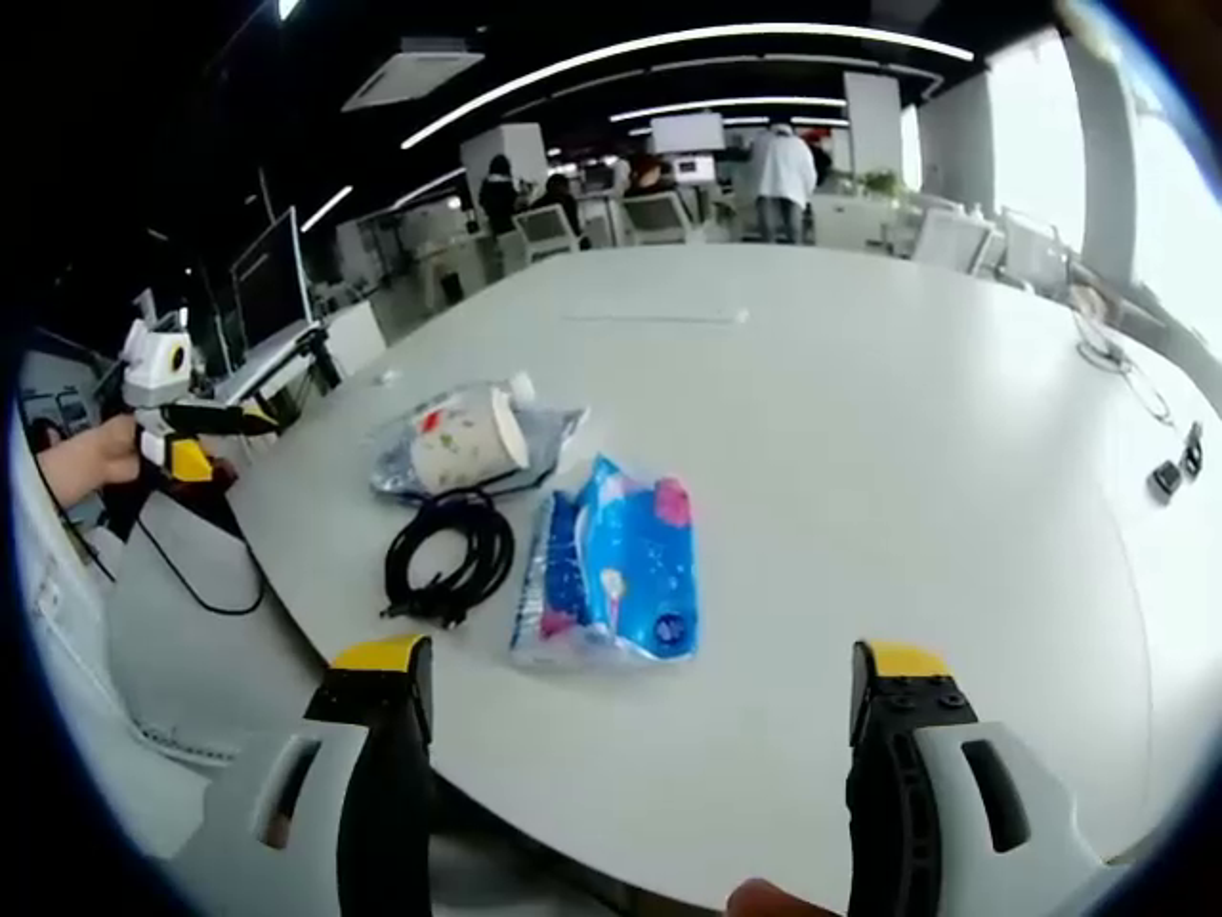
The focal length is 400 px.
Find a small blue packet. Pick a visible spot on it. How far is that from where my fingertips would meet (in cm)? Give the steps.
Where the fingertips would meet: at (668, 631), depth ≈ 12.8 cm
Small blue packet: at (600, 543), depth ≈ 23.3 cm
Ahead = object depth − fingertip depth = 23.3 − 12.8 = 10.5 cm
Right of the fingertips ≈ -3.1 cm
Down from the fingertips ≈ -1.0 cm
Distance = √(ahead² + right² + down²) = √(10.5² + (-3.1)² + (-1.0)²) = 11.0 cm
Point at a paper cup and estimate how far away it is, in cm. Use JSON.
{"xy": [468, 444], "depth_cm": 27.9}
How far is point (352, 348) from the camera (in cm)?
170.6
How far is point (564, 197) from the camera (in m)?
2.733
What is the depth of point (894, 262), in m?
0.743
